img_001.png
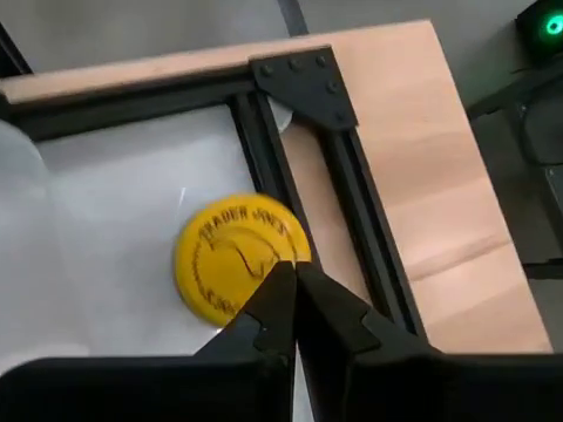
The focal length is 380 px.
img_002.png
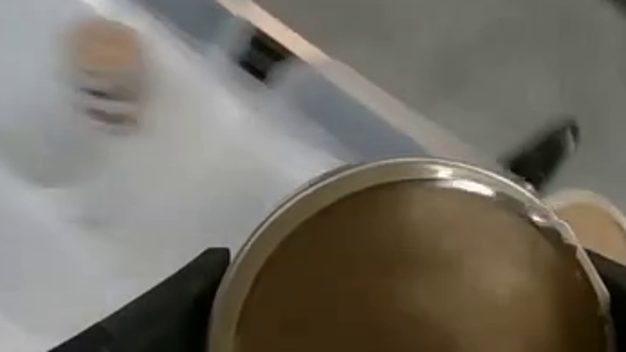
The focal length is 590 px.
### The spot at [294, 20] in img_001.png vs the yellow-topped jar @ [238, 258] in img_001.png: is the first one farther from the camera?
Yes.

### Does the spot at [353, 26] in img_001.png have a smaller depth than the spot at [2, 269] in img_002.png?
No.

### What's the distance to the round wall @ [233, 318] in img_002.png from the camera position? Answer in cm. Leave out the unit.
8.4

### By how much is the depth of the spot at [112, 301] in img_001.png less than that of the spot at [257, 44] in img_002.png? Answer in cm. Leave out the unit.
14.0

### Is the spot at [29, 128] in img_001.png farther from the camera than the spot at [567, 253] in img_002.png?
Yes.

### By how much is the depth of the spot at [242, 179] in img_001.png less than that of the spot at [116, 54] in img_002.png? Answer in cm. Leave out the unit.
4.8

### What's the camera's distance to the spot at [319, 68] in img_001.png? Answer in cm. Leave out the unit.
26.0

